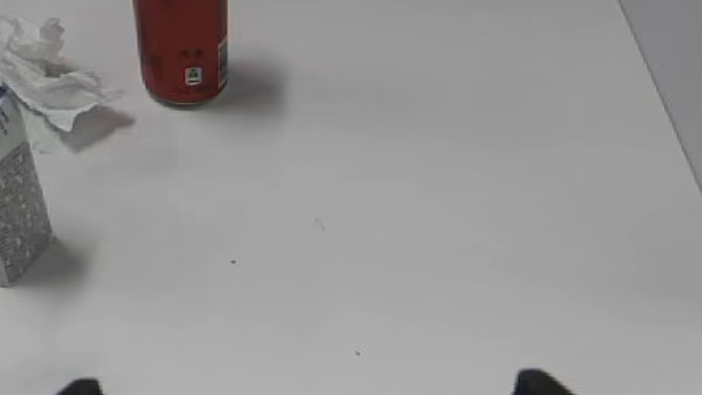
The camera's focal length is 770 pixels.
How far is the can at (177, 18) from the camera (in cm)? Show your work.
Physical span ≈ 5.3 cm
Opposite edges: (135, 18), (226, 18)
Apparent span = 226 - 135 = 91 px
Distance from the camera = focal length · physical span / apparent span = 770 · 5.3 / 91 = 44.8 cm
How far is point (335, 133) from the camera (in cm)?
48.9
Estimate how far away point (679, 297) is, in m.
0.428
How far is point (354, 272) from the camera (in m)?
0.422
